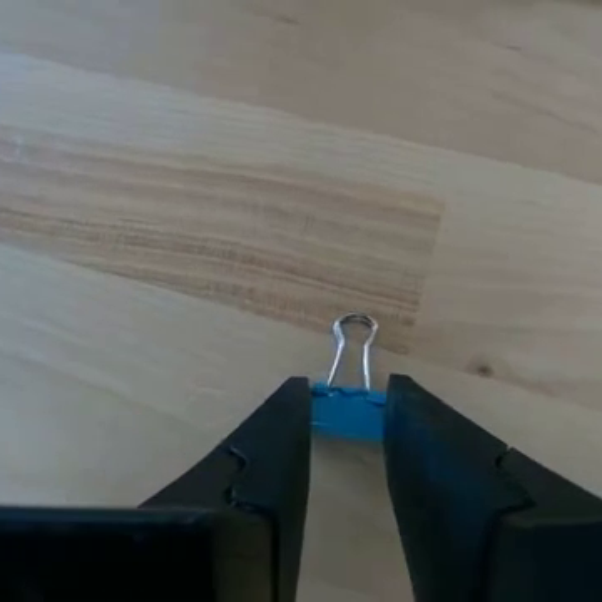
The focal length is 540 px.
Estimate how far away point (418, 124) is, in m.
0.110
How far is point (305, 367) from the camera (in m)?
0.104
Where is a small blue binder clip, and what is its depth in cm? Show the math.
Location: (346, 407)
Edge pixels: (348, 315), (348, 438)
Size in pixels = 438 - 315 = 123 px
Actual size ≈ 2.3 cm
Distance = focal length · actual size / size in pixels = 540 · 2.3 / 123 = 10.1 cm
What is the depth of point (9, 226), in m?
0.114
